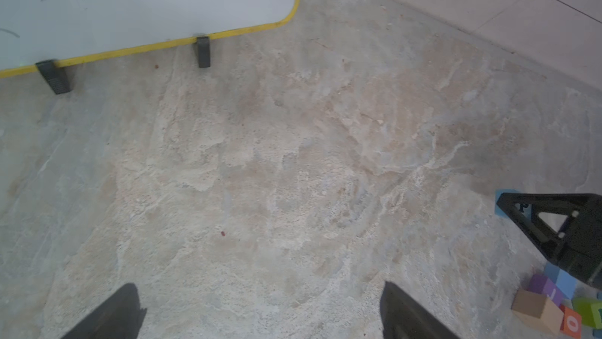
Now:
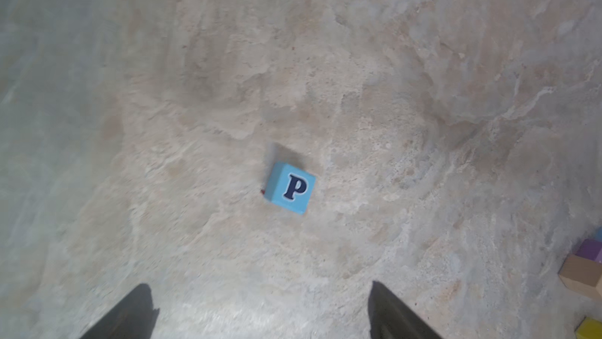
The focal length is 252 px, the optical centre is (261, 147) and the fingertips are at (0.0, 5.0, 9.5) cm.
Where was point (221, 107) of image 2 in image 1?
[189, 168]
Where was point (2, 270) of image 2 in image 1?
[20, 292]
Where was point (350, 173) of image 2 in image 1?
[292, 216]
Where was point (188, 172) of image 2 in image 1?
[162, 216]
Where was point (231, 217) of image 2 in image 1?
[194, 252]
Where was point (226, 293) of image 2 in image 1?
[189, 316]
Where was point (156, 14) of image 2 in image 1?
[145, 109]
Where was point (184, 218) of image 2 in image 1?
[158, 253]
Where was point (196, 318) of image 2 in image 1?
[163, 338]
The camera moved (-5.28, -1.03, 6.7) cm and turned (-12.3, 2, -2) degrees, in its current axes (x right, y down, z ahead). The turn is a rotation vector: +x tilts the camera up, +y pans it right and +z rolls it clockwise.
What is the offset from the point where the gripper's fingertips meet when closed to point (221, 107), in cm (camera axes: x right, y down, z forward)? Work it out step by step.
Same point in image 1: (189, 168)
Lens distortion: small
Corrected for the turn = (189, 168) rotated by (12.3, -2, 2) degrees = (179, 111)
Shift in x = 179 - 221 = -42 px
Pixels from centre = 179 - 261 = -82 px
Depth = (focal length * move right - pixels from centre * move ahead) / shift = (252 * (-5.28) - (-82) * 6.7) / (-42) = (-1330.56 - (-549.4)) / (-42) = -781.16 / (-42) = 18.6 cm
Right of the camera ≈ -3.0 cm
Down from the camera ≈ -2.8 cm
Offset = (right, down, depth) - fingertips = (-3.0, -2.8, 18.6) - (0.0, 5.0, 9.5) = (-3.0, -7.8, 9.1) cm
Would the fingertips close on that exact spot? no
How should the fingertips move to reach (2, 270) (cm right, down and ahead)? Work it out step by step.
Same point in image 1: (20, 292)
Lens distortion: small, but non-square pixels can throw off triangulation
Depth by eye ≈ 14.8 cm
Right of the camera ≈ -15.3 cm
Down from the camera ≈ 6.8 cm
Offset = (right, down, depth) - fingertips = (-15.3, 6.8, 14.8) - (0.0, 5.0, 9.5) = (-15.3, 1.8, 5.3) cm
Would the fingertips close on that exact spot? no
